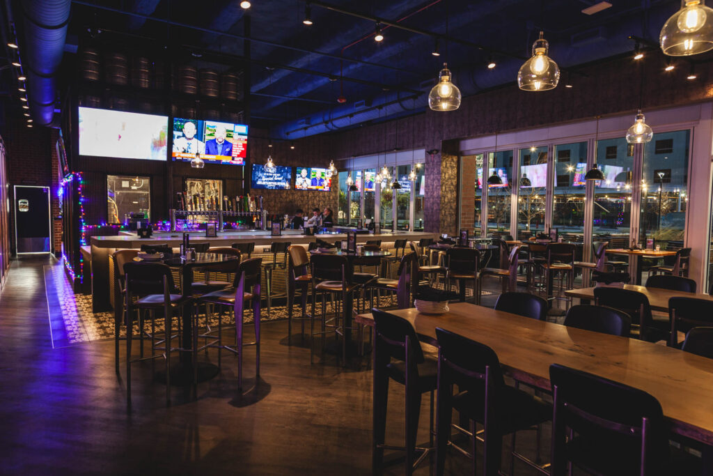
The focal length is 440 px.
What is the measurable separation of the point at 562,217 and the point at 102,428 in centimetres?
925

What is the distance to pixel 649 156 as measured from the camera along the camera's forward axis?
8.20 m

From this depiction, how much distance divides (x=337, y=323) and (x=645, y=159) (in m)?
6.80

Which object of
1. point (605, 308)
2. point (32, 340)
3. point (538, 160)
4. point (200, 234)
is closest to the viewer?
point (605, 308)

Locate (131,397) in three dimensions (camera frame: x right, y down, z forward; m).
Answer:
(-1.84, 1.31, 3.60)

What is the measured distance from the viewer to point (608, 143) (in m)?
8.70

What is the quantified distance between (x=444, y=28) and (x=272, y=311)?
560 cm

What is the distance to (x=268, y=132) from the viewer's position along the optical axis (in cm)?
1523

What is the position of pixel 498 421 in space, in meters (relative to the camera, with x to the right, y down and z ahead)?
(0.63, 0.81, 1.95)

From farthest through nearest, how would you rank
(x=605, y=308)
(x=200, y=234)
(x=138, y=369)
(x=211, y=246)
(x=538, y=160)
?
(x=538, y=160)
(x=200, y=234)
(x=211, y=246)
(x=138, y=369)
(x=605, y=308)

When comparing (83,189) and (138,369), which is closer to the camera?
(138,369)

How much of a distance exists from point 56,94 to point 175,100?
2998 millimetres

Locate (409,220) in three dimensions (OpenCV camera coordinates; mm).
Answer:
(1647, -545, 13727)

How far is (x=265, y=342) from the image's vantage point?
5082 millimetres

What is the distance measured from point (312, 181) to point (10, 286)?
889cm

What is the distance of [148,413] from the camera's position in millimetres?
3326

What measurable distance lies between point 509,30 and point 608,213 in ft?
13.4

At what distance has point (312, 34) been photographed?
8555mm

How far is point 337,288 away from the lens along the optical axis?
4.78 meters

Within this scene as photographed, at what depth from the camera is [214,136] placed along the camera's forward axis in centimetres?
846

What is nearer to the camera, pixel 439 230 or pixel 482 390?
pixel 482 390

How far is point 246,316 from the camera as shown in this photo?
6227 millimetres

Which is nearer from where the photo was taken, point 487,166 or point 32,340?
point 32,340
